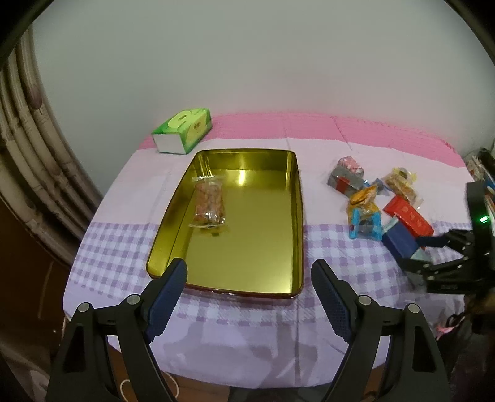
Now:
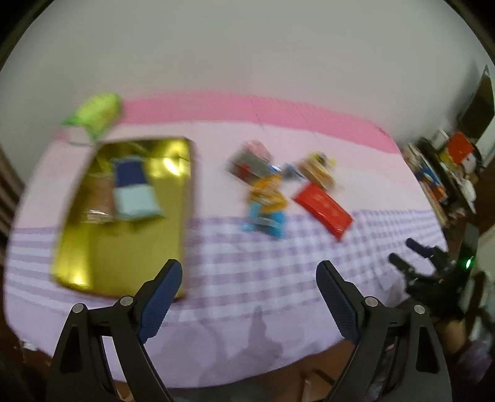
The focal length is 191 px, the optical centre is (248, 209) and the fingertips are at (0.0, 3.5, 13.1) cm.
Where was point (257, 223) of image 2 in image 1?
[358, 231]
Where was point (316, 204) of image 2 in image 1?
[404, 215]
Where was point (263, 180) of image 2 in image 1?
[362, 191]
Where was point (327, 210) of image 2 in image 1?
[413, 220]
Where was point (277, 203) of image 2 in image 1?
[375, 213]
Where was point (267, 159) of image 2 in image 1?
[360, 174]
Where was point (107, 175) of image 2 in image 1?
[210, 180]
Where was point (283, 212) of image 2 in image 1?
[380, 222]
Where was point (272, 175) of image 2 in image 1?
[370, 188]
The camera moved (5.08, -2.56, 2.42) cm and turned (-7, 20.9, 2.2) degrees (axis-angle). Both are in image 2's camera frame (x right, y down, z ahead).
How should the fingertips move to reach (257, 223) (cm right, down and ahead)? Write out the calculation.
Same point in image 1: (358, 231)
Lens distortion: too large to triangulate
Depth ≈ 26.5 cm
Right of the camera = (x - centre x) × depth / focal length = (257 - 248) × 26.5 / 191 = 1.2 cm
Down from the camera = (y - centre y) × depth / focal length = (223 - 209) × 26.5 / 191 = 1.9 cm
From the fingertips = (right, down, depth) - fingertips = (1.2, 1.9, 26.5) - (0.0, 3.5, 13.1) = (1.2, -1.6, 13.4) cm
Between the fingers? no
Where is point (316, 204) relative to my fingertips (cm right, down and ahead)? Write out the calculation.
Same point in image 1: (404, 215)
Lens distortion: noticeable, but triangulation still works here
Without the rotation = (404, 215) rotated by (7, -20.9, -2.2) degrees = (311, 189)
Shift in y = 189 - 204 = -15 px
Pixels from centre = 189 - 209 = -20 px
Depth = (focal length × move down - pixels from centre × move ahead) / shift = (191 × (-2.56) - (-20) × 2.42) / (-15) = (-488.96 - (-48.4)) / (-15) = -440.56 / (-15) = 29.4 cm
Right of the camera ≈ 10.9 cm
Down from the camera ≈ -0.9 cm
From the fingertips = (right, down, depth) - fingertips = (10.9, -0.9, 29.4) - (0.0, 3.5, 13.1) = (10.9, -4.4, 16.3) cm
Between the fingers? no
